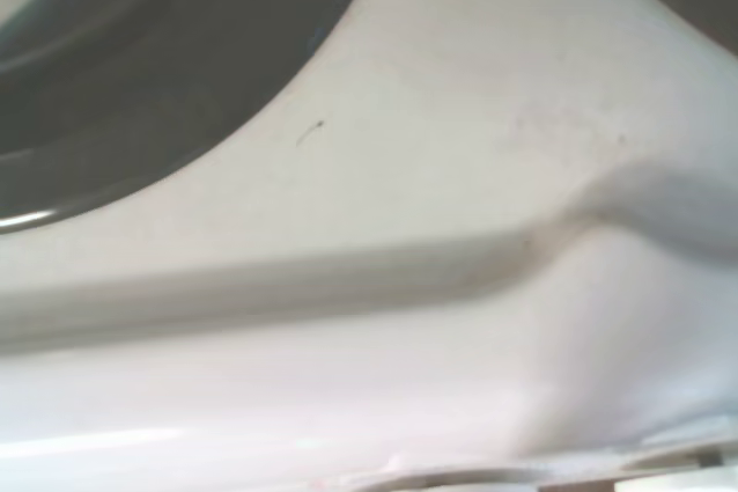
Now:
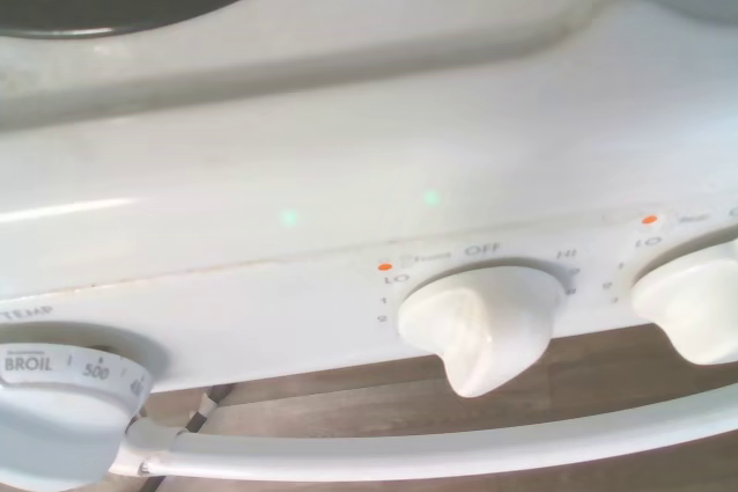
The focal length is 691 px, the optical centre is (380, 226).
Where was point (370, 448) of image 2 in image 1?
out of view
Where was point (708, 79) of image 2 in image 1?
[707, 332]
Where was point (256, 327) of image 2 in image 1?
out of view
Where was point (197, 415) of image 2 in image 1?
hidden
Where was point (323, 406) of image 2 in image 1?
hidden
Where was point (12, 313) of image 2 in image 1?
out of view
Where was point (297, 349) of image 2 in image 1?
out of view
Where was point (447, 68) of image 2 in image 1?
[377, 301]
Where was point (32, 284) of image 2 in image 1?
out of view
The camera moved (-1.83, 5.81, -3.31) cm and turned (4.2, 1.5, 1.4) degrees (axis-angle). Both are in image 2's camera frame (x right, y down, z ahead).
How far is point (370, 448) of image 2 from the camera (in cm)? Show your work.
Same point in image 1: out of view, so can't triangulate
Depth ≈ 29.7 cm
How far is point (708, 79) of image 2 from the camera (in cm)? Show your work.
Same point in image 1: (707, 332)
Lens distortion: small
Corrected for the turn = (707, 332) rotated by (-4.2, -1.5, -1.4) degrees = (692, 375)
Disparity in y = 375 - 79 = 296 px
Pixels from centre = 375 - 226 = 149 px
Depth = (focal length * move down - pixels from centre * move ahead) / disparity = (691 * 5.81 - 149 * (-3.31)) / 296 = (4014.71 - (-493.19)) / 296 = 4507.9 / 296 = 15.2 cm
